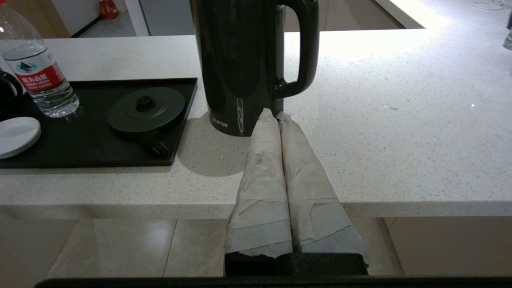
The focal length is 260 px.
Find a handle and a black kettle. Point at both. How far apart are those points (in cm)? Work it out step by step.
Handle: pixel (312, 36), depth ≈ 30.2 cm
Black kettle: pixel (239, 25), depth ≈ 31.1 cm
Difference in the image plane ≈ 8.9 cm
Depth difference = 31.1 - 30.2 = 0.9 cm
Straight-line distance = √(difference in the image plane² + depth difference²) = √(8.9² + 0.9²) = 8.9 cm
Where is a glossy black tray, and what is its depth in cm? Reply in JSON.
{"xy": [79, 143], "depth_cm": 43.0}
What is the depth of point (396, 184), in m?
0.355
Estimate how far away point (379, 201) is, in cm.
33.8
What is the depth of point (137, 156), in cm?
40.2
